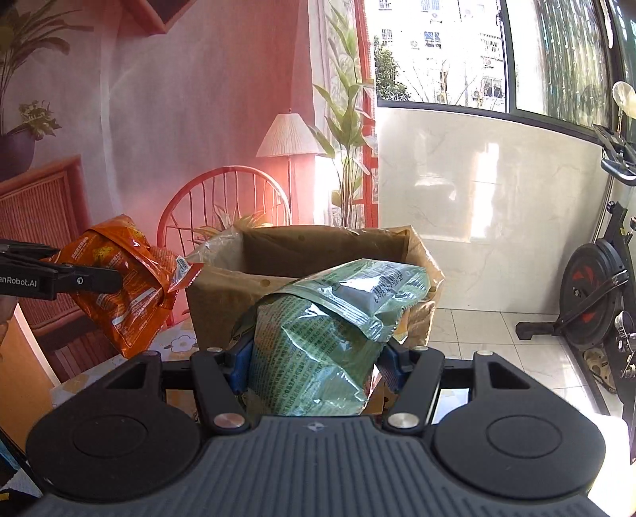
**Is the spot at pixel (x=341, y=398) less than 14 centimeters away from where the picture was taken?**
Yes

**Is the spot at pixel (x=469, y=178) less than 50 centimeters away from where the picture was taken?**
No

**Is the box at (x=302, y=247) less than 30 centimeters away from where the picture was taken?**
No

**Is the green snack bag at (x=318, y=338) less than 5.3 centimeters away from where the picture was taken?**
No

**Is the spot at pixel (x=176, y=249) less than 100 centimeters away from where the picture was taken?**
Yes

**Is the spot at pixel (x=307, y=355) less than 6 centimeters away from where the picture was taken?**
No

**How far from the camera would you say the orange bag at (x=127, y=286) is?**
19.9 centimeters

